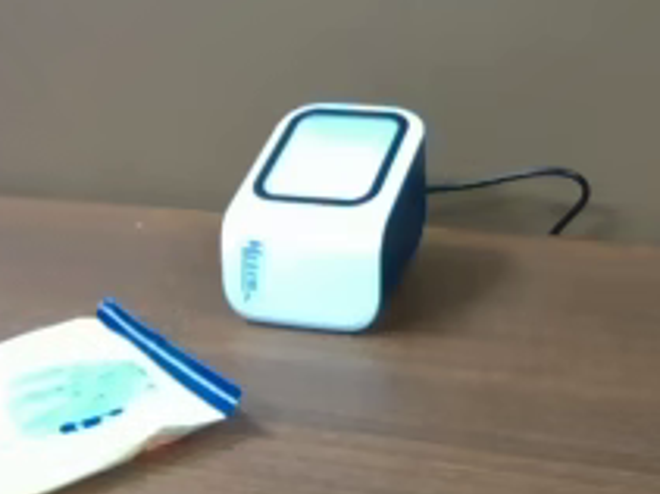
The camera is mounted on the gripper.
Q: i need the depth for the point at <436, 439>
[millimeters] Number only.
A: 437
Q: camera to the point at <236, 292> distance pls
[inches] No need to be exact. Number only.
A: 22
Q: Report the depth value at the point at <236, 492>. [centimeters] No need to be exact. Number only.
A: 42
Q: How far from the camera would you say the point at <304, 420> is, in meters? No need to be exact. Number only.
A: 0.46
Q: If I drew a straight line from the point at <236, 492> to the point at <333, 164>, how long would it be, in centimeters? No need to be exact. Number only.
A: 20
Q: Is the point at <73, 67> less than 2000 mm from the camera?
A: yes
